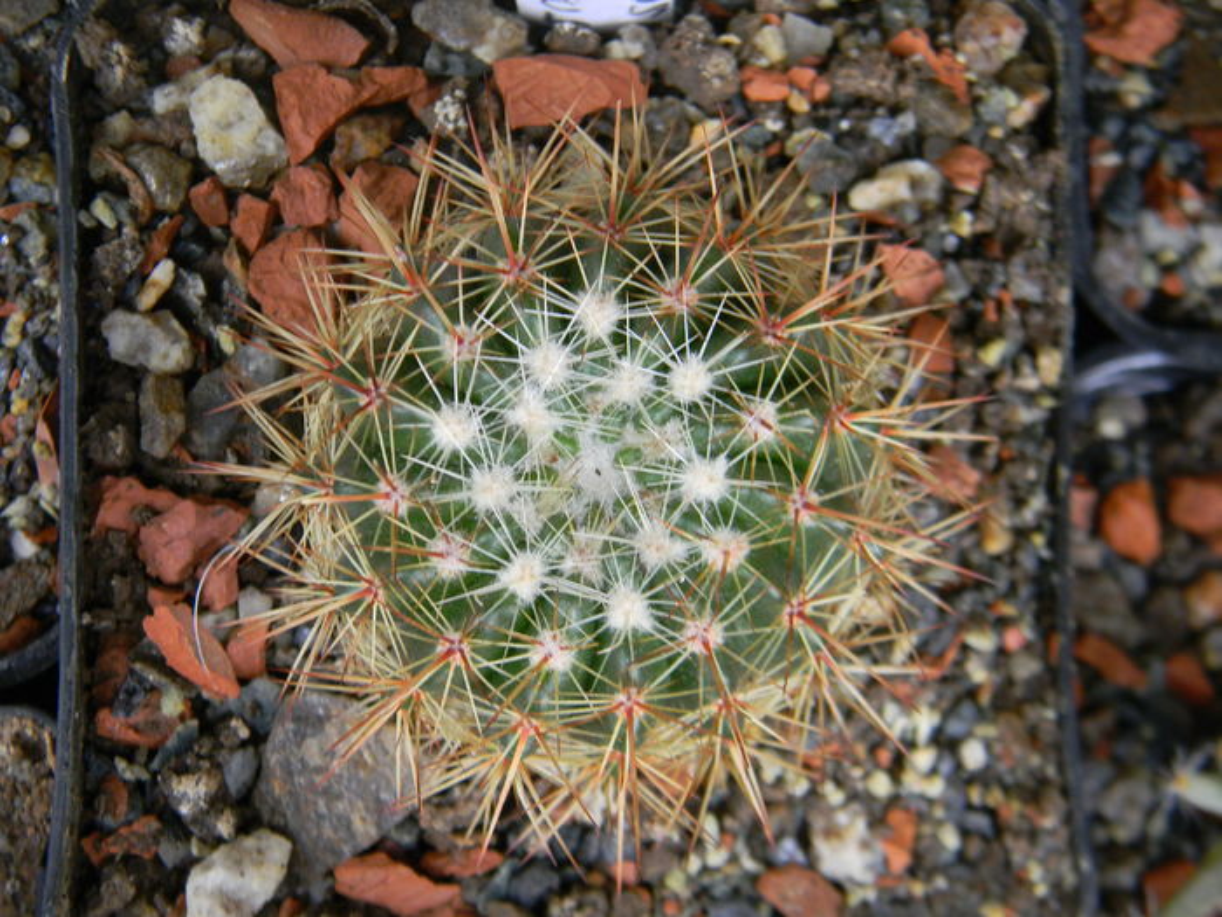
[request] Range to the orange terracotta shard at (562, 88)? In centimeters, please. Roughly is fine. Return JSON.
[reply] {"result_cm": 11}
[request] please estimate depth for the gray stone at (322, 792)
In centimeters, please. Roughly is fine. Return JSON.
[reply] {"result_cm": 11}
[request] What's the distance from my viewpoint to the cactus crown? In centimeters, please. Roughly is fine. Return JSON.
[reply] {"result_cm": 9}
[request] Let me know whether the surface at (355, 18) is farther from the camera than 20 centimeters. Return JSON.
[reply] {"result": false}
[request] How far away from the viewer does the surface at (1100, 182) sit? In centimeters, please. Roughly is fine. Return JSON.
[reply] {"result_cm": 12}
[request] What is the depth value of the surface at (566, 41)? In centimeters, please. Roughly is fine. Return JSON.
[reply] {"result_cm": 12}
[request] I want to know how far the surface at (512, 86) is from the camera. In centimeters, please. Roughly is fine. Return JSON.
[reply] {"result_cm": 11}
